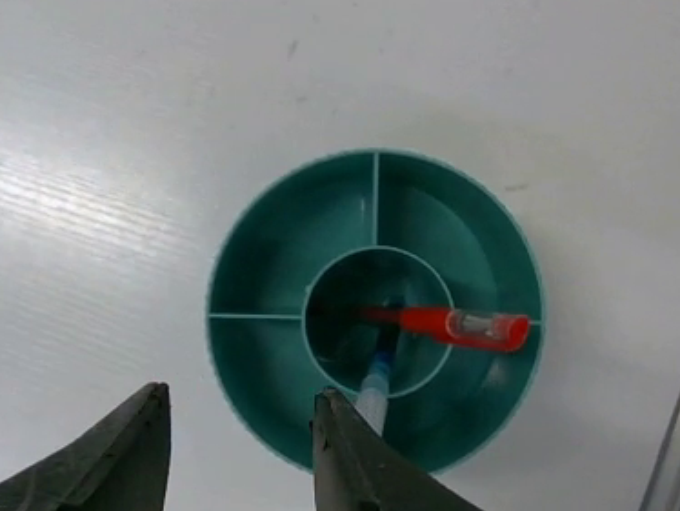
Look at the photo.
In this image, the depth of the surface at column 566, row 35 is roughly 41.8 cm.
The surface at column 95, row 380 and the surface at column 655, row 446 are 32.1 cm apart.
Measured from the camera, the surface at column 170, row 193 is 40.7 cm away.
